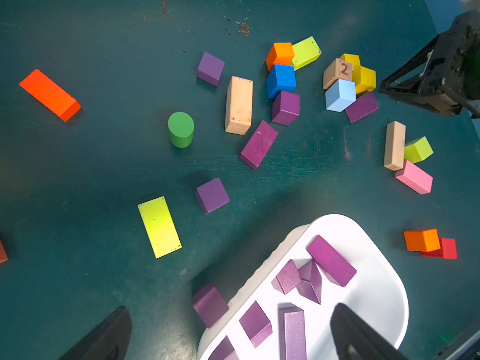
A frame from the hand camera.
How far does the purple cube at (256, 148) sit to either side of the jaws? Measure in centimeters. Leave out the unit. Use signs: + is right. 3.6
How far does the purple oblong brick at (328, 259) sit to either side of the jaws? Measure in centimeters. Leave out the unit. Count right as positive. 13.2
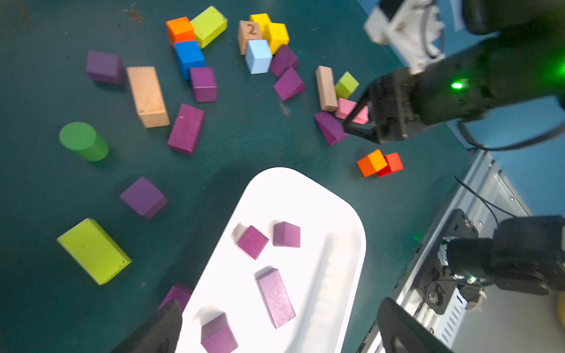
How far does the small dark purple matte brick at (287, 232) sit to either side of the jaws? Measure in centimeters. Leave out the unit. Use signs: + is right. 1.1
How far does the purple cube at (144, 197) sit to either side of the jaws? Measure in centimeters. Leave out the unit. Count right as positive. -14.2
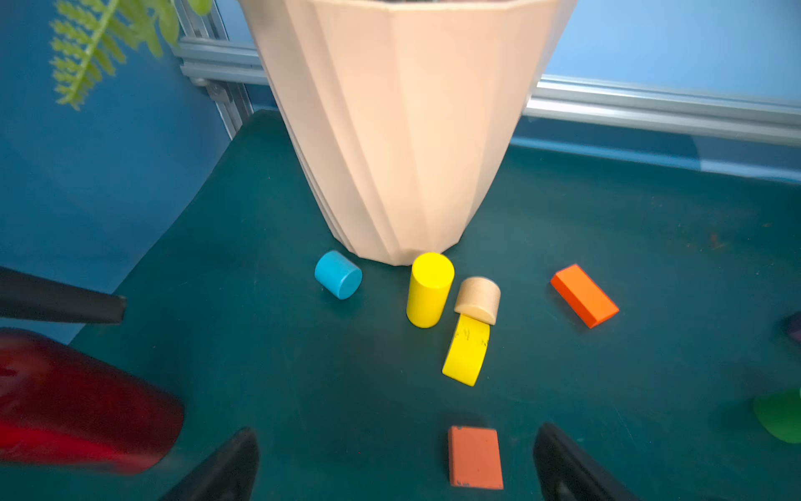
How far does the orange block at (590, 303) sit to either side of the jaws? Measure in centimeters. Leave out the unit. Count right as positive. 16.1
